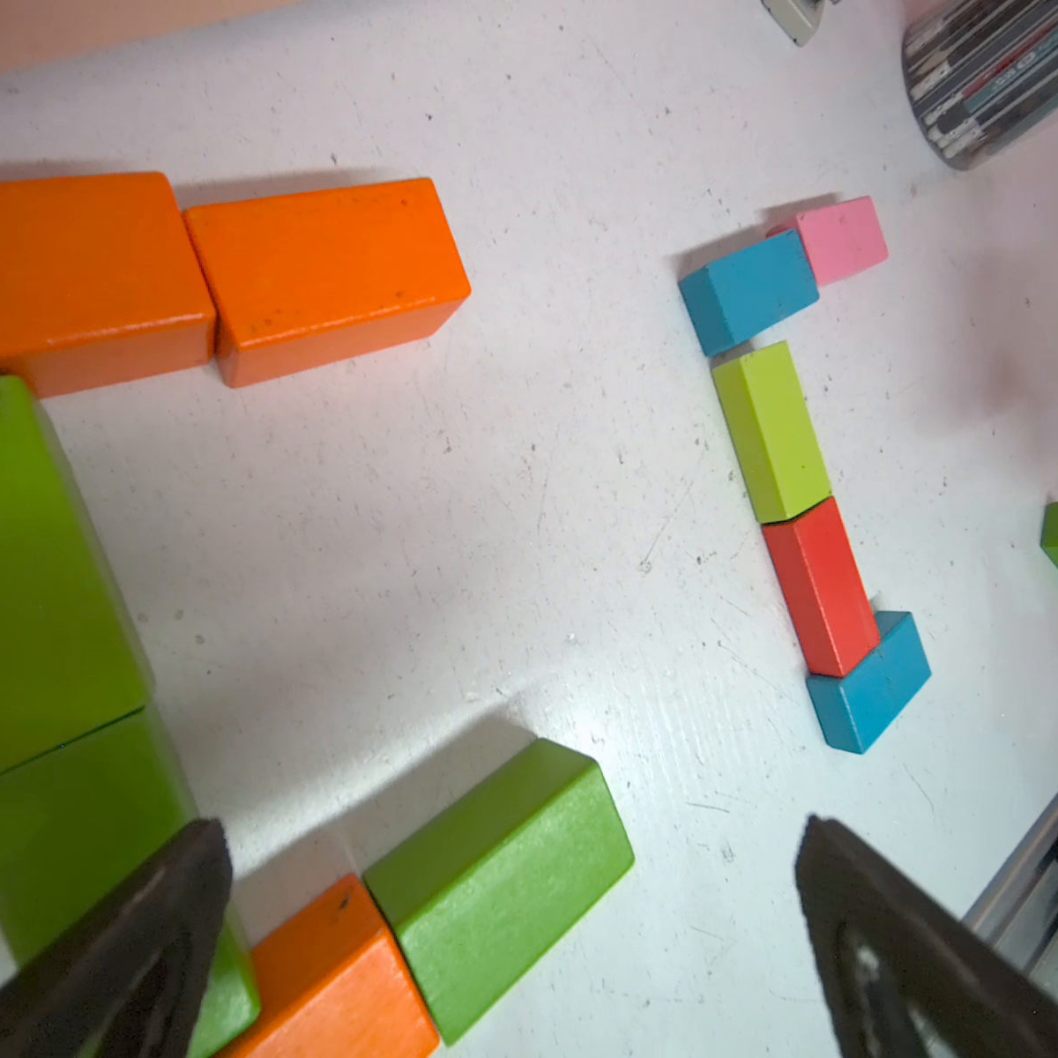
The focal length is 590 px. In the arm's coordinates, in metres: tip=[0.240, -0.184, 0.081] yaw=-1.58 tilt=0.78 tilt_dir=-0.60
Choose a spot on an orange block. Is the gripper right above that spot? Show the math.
Orange block: at (336, 980)
Where the gripper would land: (382, 765)
Offset right in the picture ≈ -0.017 m
Offset up in the picture ≈ -0.031 m
Picture right, in the arm's axes = (cos(yaw), sin(yaw)) = (cos(-1.58), sin(-1.58)) = (-0.009, -1.000)
Picture up, in the arm's axes = (-sin(yaw), cos(yaw)) = (1.000, -0.009)
Move = offset right × picture right + offset up × picture up = -0.017 × (-0.009, -1.000) + (-0.031) × (1.000, -0.009) = (-0.031, 0.017) m
Target = tip + move = (0.240, -0.184) + (-0.031, 0.017) = (0.209, -0.167) m
Distance to move = √((-0.031)² + 0.017²) = 0.035 m
Lined up (within 0.02 m)? 0.035 ≥ 0.02, so no
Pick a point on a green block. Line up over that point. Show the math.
Green block: at (500, 880)
Where the gripper would land: (382, 765)
Offset right in the picture ≈ 0.019 m
Offset up in the picture ≈ -0.020 m
Picture right, in the arm's axes = (cos(yaw), sin(yaw)) = (cos(-1.58), sin(-1.58)) = (-0.009, -1.000)
Picture up, in the arm's axes = (-sin(yaw), cos(yaw)) = (1.000, -0.009)
Move = offset right × picture right + offset up × picture up = 0.019 × (-0.009, -1.000) + (-0.020) × (1.000, -0.009) = (-0.020, -0.019) m
Target = tip + move = (0.240, -0.184) + (-0.020, -0.019) = (0.220, -0.203) m
Distance to move = √((-0.020)² + (-0.019)²) = 0.028 m
Already lined up (within 0.02 m)? 0.028 ≥ 0.02, so no
